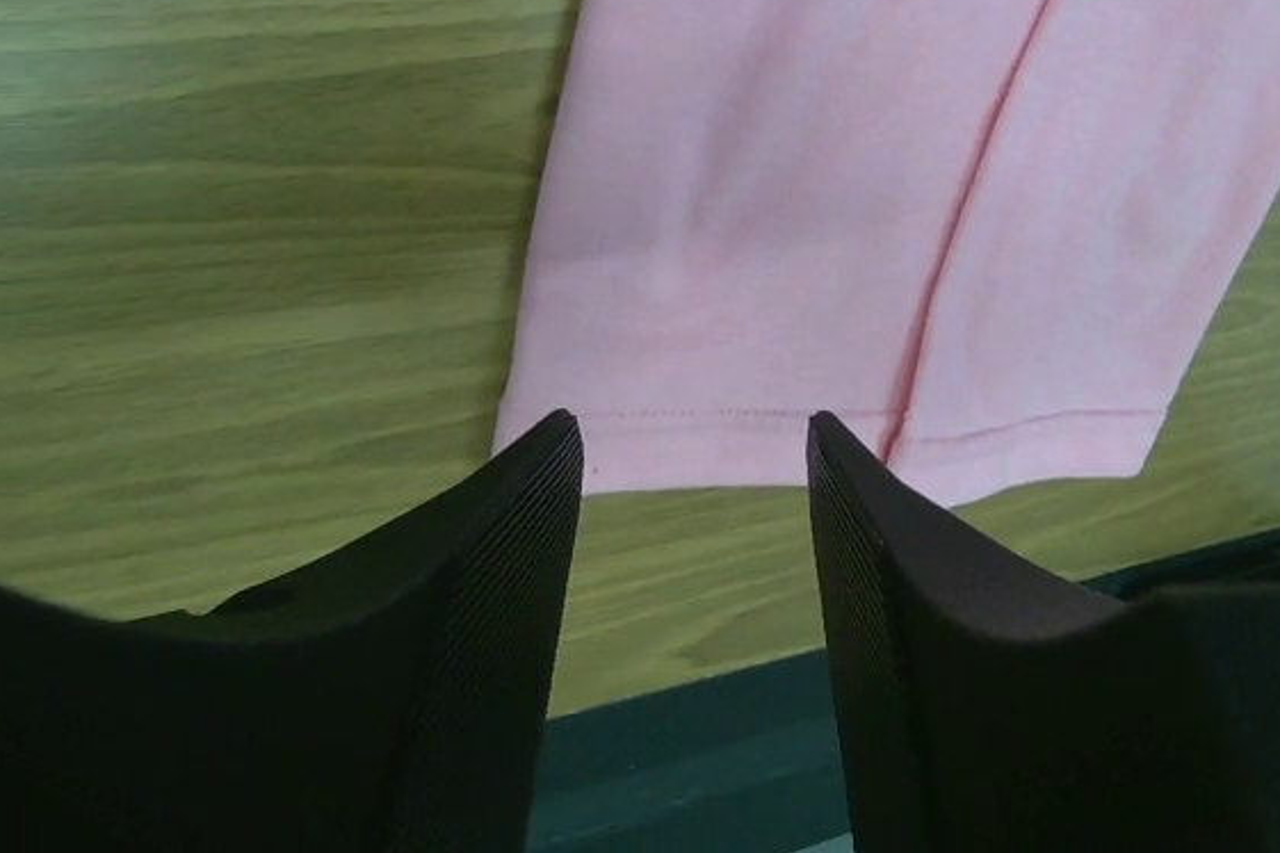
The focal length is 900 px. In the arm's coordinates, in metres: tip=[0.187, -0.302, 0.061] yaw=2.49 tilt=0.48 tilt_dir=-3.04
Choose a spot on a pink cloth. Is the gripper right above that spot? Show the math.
Pink cloth: pixel (959, 55)
Spot straight below the gripper: (612, 284)
Gap right in the picture ≈ 0.079 m
Gap up in the picture ≈ 0.039 m
Picture right, in the arm's axes = (cos(yaw), sin(yaw)) = (cos(2.49), sin(2.49)) = (-0.795, 0.606)
Picture up, in the arm's axes = (-sin(yaw), cos(yaw)) = (-0.606, -0.795)
Move = gap right × picture right + gap up × picture up = 0.079 × (-0.795, 0.606) + 0.039 × (-0.606, -0.795) = (-0.086, 0.017) m
Goal = tip + move = (0.187, -0.302) + (-0.086, 0.017) = (0.101, -0.285) m
Length of the move = √((-0.086)² + 0.017²) = 0.088 m
Lined up (within 0.02 m)? 0.088 ≥ 0.02, so no
